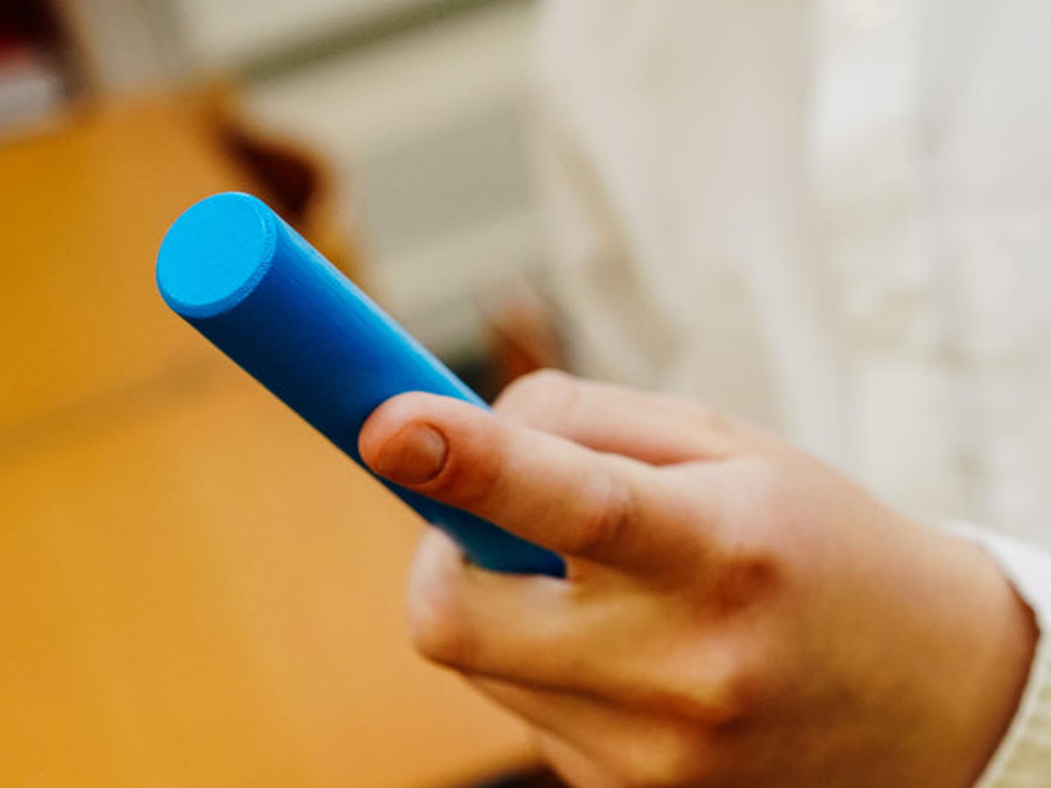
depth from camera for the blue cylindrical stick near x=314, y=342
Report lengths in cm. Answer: 48.3cm.
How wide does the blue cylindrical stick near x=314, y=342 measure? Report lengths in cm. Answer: 2.8cm.
